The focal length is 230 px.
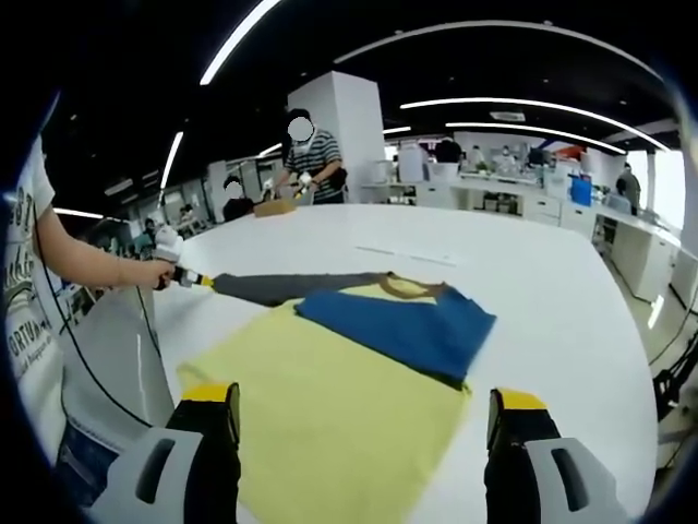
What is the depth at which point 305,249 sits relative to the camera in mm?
697

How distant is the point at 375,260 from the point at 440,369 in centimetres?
35.4

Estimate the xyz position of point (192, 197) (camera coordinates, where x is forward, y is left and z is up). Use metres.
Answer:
(3.982, 3.829, 1.910)

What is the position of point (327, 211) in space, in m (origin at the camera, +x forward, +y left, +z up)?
(1.219, 0.182, 0.382)

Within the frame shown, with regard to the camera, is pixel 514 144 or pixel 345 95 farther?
pixel 514 144

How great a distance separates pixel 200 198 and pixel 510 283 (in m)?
5.77

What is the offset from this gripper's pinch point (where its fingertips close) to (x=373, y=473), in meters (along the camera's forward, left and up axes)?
(0.024, 0.000, -0.114)

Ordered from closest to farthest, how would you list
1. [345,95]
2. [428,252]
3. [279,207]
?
[428,252] < [279,207] < [345,95]

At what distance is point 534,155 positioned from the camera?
3447 millimetres

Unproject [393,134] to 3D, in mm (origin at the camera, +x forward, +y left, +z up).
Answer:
(4800, -785, 3563)

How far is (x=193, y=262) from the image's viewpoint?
0.81 meters

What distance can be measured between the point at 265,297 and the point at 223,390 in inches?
15.37

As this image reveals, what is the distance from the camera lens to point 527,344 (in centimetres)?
24.3

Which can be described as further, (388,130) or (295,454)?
(388,130)

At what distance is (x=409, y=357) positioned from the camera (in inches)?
10.59

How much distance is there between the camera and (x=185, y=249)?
108.9 centimetres

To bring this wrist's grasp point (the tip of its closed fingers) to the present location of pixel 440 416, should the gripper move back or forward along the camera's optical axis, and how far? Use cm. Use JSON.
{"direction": "forward", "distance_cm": 6.5}

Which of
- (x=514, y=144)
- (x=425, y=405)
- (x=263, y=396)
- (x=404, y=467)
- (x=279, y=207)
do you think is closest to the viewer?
(x=404, y=467)

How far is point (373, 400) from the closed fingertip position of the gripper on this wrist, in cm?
12.0

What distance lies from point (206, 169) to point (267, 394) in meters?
5.77

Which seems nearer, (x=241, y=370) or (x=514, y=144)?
(x=241, y=370)

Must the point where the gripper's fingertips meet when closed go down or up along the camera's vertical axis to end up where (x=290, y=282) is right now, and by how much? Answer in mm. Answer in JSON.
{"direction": "up", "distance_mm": 53}

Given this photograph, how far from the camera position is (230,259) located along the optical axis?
73.6 centimetres

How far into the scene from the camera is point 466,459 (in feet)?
0.48

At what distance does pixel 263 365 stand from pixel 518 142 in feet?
19.97

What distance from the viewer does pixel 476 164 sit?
14.082ft

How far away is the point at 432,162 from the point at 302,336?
248.7 centimetres
